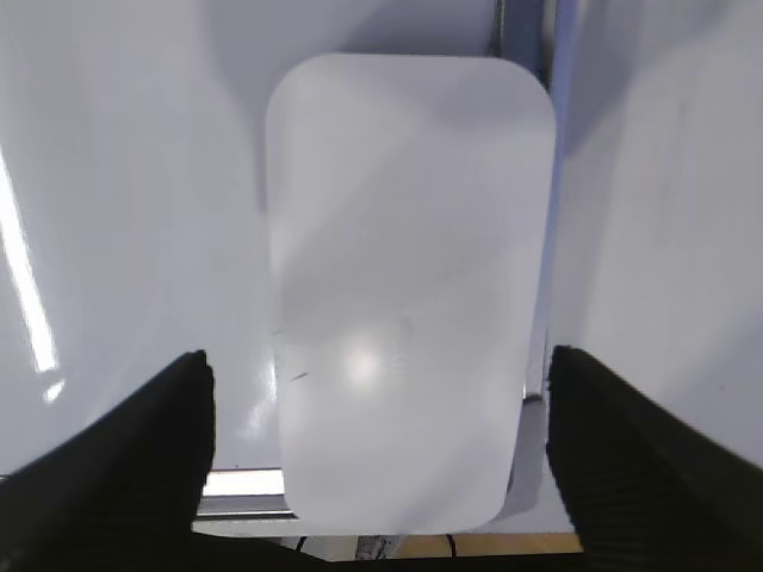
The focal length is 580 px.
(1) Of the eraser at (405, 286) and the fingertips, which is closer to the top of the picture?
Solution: The eraser at (405, 286).
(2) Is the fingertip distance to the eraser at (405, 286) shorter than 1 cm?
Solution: No.
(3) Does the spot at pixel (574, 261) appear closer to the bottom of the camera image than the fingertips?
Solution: No.
